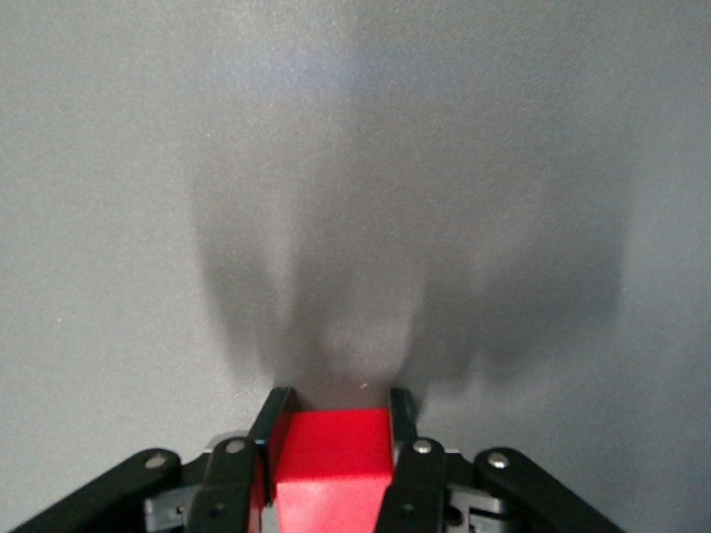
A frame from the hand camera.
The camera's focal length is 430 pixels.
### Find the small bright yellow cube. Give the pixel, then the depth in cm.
No small bright yellow cube in view, so I can't say.

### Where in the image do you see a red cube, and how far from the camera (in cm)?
(332, 464), 12.2 centimeters

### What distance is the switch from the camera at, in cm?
I don't see any switch in this image.

